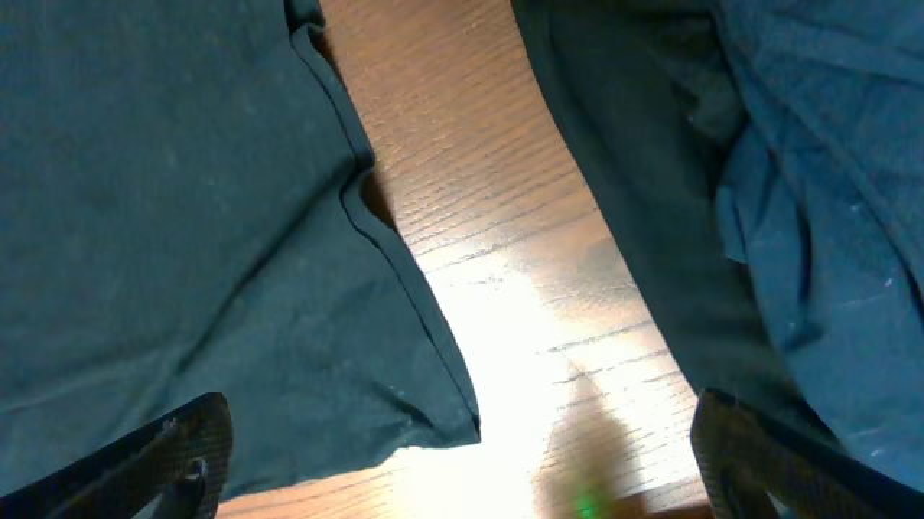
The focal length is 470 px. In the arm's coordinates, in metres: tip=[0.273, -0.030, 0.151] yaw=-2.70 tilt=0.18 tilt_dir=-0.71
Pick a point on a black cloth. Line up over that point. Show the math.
Black cloth: pixel (630, 69)
Spot straight below the gripper: (481, 241)
Offset right in the picture ≈ 0.067 m
Offset up in the picture ≈ 0.086 m
Picture right, in the arm's axes = (cos(yaw), sin(yaw)) = (cos(-2.70), sin(-2.70)) = (-0.904, -0.427)
Picture up, in the arm's axes = (-sin(yaw), cos(yaw)) = (0.427, -0.904)
Move = offset right × picture right + offset up × picture up = 0.067 × (-0.904, -0.427) + 0.086 × (0.427, -0.904) = (-0.024, -0.106) m
Target = tip + move = (0.273, -0.030) + (-0.024, -0.106) = (0.249, -0.136) m
Length of the move = √((-0.024)² + (-0.106)²) = 0.109 m
Lined up already (within 0.02 m)? 0.109 ≥ 0.02, so no
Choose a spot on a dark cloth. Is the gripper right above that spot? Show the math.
Dark cloth: pixel (207, 273)
Spot straight below the gripper: (481, 241)
Offset right in the picture ≈ -0.161 m
Offset up in the picture ≈ -0.023 m
Picture right, in the arm's axes = (cos(yaw), sin(yaw)) = (cos(-2.70), sin(-2.70)) = (-0.904, -0.427)
Picture up, in the arm's axes = (-sin(yaw), cos(yaw)) = (0.427, -0.904)
Move = offset right × picture right + offset up × picture up = -0.161 × (-0.904, -0.427) + (-0.023) × (0.427, -0.904) = (0.136, 0.090) m
Target = tip + move = (0.273, -0.030) + (0.136, 0.090) = (0.409, 0.060) m
Length of the move = √(0.136² + 0.090²) = 0.163 m
Lined up (within 0.02 m)? 0.163 ≥ 0.02, so no
